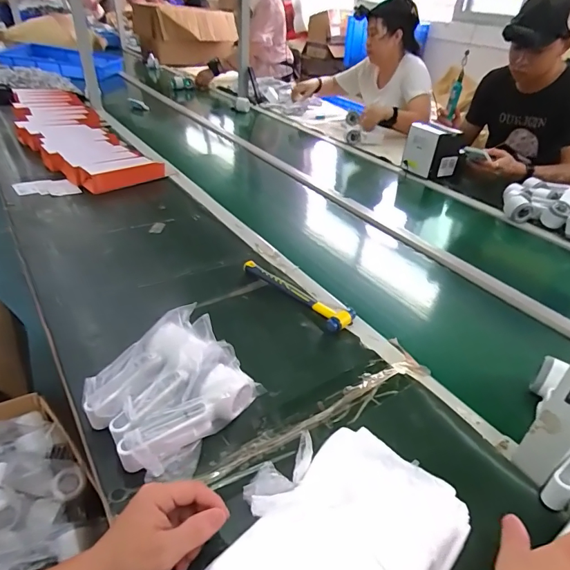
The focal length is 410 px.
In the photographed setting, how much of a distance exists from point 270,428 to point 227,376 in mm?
87

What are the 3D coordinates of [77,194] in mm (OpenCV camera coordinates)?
(-514, -222, 1064)

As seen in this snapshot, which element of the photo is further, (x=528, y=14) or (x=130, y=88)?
(x=130, y=88)

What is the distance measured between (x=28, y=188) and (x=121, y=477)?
0.896 meters

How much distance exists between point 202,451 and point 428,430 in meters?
0.277

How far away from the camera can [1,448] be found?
80.0 centimetres

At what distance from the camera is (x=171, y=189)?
1.133 metres

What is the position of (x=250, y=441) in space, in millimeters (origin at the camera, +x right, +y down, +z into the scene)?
(-41, 193, 498)

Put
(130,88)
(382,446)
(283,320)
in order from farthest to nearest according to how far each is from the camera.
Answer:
(130,88), (283,320), (382,446)

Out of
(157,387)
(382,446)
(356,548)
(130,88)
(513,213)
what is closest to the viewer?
(356,548)

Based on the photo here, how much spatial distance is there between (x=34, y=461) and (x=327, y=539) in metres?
0.627

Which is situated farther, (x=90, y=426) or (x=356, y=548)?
(x=90, y=426)

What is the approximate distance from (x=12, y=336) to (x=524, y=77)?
70.78 inches

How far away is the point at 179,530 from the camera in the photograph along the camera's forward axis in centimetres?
35.2

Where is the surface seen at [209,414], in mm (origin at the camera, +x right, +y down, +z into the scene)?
(-87, 152, 480)

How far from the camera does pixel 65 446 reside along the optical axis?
0.827 meters

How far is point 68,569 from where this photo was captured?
34.1 centimetres

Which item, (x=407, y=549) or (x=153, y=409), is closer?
(x=407, y=549)

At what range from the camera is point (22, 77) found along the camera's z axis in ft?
6.835

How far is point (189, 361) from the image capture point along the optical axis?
51.9cm

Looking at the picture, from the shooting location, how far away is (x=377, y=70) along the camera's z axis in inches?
72.96

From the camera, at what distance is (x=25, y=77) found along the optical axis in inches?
82.04

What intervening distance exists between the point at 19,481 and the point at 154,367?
0.411 metres
